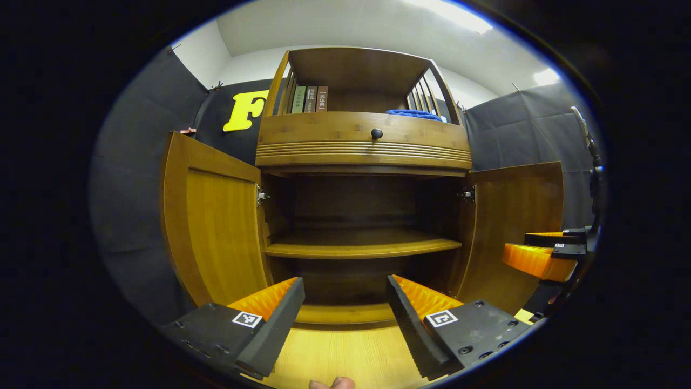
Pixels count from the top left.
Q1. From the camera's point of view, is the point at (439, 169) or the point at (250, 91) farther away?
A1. point at (250, 91)

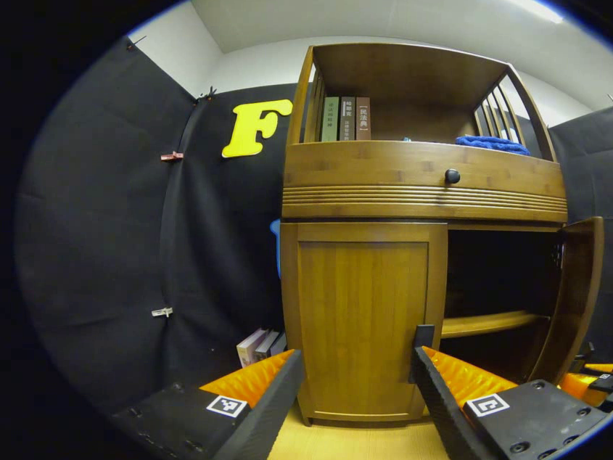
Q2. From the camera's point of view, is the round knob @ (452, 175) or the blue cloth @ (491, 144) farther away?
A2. blue cloth

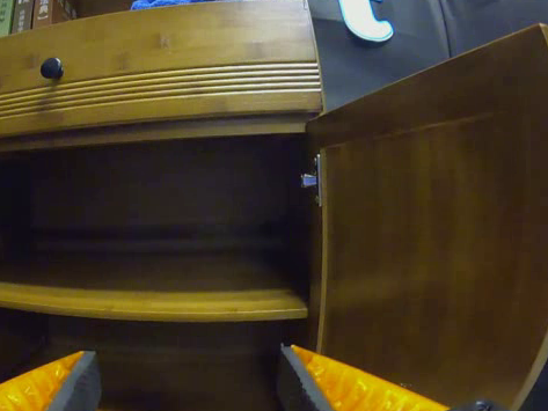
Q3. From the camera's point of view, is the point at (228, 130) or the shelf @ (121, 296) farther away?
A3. shelf @ (121, 296)

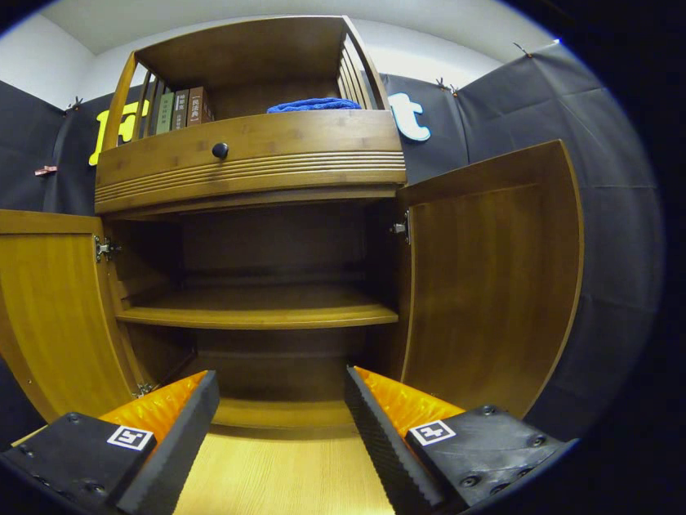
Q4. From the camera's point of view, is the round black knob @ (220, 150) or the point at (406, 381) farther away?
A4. point at (406, 381)

